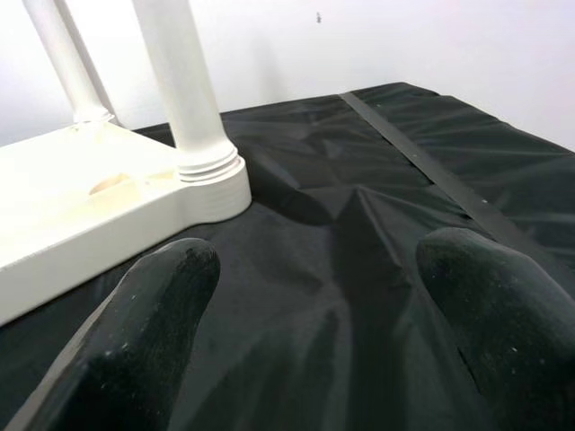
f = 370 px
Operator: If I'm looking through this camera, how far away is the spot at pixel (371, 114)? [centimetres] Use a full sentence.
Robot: In this image, the depth of the spot at pixel (371, 114) is roughly 44.7 cm.
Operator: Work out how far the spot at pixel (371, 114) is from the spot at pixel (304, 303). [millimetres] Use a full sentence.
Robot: The spot at pixel (371, 114) and the spot at pixel (304, 303) sit about 319 mm from each other.
